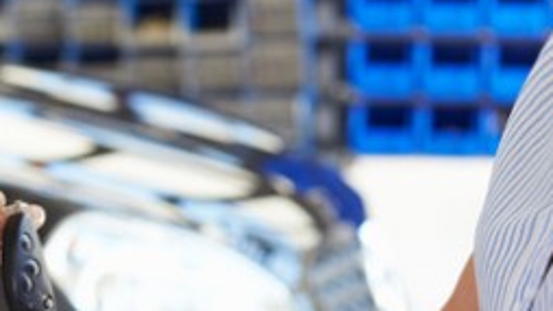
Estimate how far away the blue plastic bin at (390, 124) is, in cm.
885.9
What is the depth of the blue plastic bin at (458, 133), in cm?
881.2
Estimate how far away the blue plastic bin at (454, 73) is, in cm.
875.8
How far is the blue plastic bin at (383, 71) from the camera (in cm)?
879.7
